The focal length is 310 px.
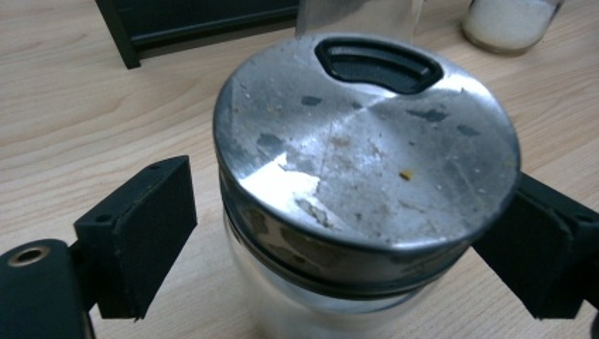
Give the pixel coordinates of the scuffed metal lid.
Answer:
(363, 151)

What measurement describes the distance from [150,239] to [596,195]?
0.222 metres

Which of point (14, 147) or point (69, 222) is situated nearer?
point (69, 222)

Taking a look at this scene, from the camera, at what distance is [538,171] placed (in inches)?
7.00

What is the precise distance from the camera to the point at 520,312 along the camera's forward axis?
126 millimetres

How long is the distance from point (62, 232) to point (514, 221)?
6.74 inches

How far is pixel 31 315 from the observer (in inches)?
1.80

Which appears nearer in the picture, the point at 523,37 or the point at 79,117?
the point at 79,117

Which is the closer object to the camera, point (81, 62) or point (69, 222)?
point (69, 222)

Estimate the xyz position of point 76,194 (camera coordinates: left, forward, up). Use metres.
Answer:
(0.108, 0.148, -0.012)

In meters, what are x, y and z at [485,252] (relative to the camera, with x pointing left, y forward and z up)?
(-0.053, 0.086, -0.023)

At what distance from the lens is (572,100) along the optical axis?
8.75 inches

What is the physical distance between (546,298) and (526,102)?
200 millimetres

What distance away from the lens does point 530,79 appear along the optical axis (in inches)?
9.31

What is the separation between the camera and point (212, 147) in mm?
172

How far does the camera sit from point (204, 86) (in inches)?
8.07

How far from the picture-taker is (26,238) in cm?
13.4

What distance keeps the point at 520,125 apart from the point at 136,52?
271mm
